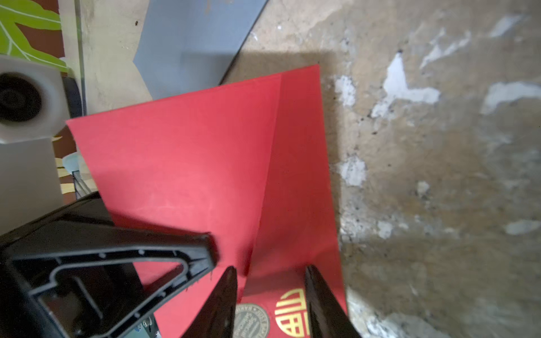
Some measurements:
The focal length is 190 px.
How far forward is the envelope, measured from the fingertips along where the gripper points? Roughly is fine.
17mm.
You're looking through the wrist camera. How would you move to aim straight at the envelope?
A: right by 27mm and down by 52mm B: left by 27mm and up by 52mm C: right by 27mm and up by 52mm D: left by 27mm and down by 52mm
B
